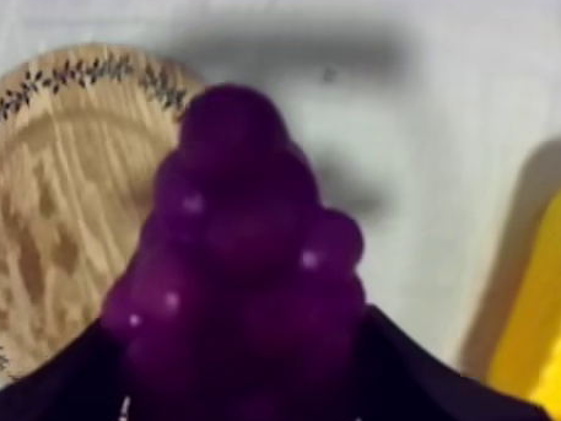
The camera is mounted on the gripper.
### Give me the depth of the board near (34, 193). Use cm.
33.5 cm

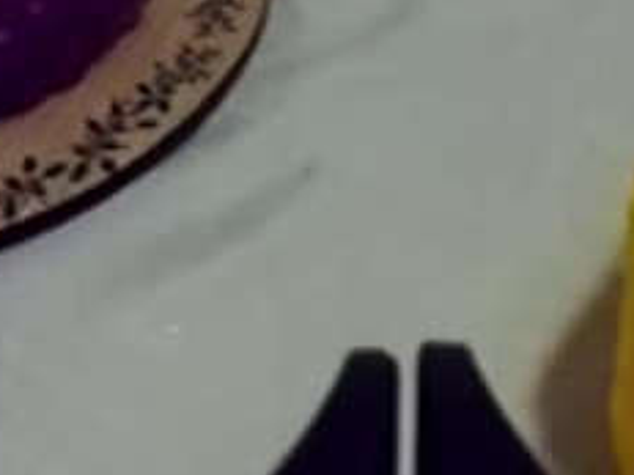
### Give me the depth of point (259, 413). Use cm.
30.9 cm

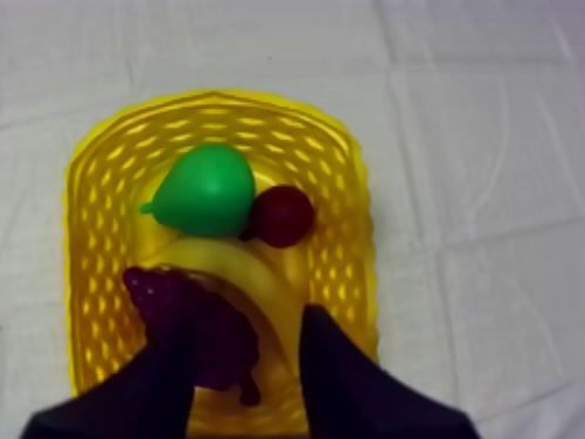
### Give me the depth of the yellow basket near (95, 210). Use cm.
27.2 cm

